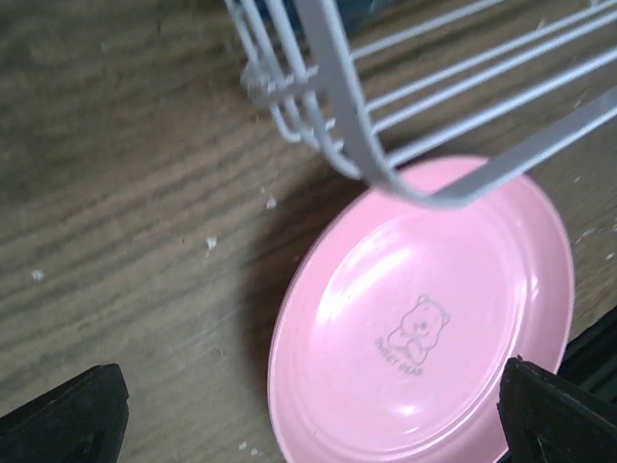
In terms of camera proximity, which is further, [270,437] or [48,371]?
[270,437]

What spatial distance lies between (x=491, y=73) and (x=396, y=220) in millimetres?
98

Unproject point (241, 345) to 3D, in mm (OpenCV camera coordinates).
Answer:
(-33, 56, 196)

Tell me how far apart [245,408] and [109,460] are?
124 millimetres

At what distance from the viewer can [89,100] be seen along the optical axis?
0.154 m

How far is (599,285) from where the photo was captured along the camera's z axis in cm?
30.2

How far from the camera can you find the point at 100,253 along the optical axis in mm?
164

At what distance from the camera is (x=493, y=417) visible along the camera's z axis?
262mm

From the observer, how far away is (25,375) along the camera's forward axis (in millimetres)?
161

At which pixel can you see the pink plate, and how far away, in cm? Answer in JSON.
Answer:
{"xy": [429, 319], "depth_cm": 23.4}

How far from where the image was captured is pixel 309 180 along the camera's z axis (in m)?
0.195

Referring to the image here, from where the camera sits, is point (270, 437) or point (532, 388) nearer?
point (532, 388)

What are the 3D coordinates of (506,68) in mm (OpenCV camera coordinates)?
(112, -92, 227)

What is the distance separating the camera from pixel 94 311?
16.7cm

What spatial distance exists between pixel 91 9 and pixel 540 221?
243 millimetres

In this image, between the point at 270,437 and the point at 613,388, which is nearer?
the point at 270,437

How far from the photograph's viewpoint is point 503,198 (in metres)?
0.225

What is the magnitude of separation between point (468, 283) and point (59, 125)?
0.222m
